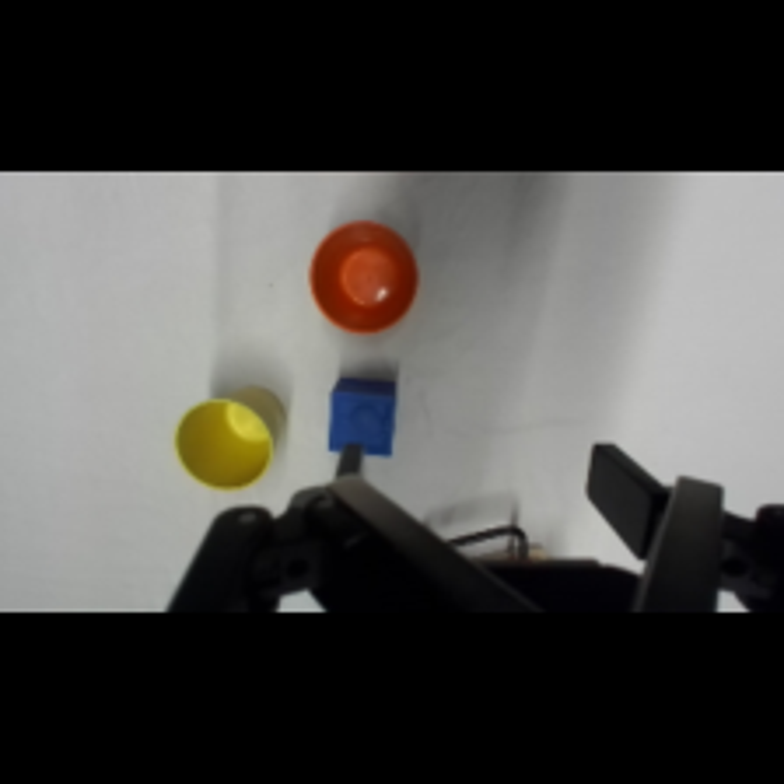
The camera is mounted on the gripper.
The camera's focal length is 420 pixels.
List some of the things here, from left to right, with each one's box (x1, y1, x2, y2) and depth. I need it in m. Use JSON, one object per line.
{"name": "yellow cup", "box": [175, 388, 287, 490], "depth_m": 0.412}
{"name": "orange bowl", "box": [312, 220, 420, 332], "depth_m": 0.386}
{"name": "blue block", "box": [329, 378, 396, 458], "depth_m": 0.376}

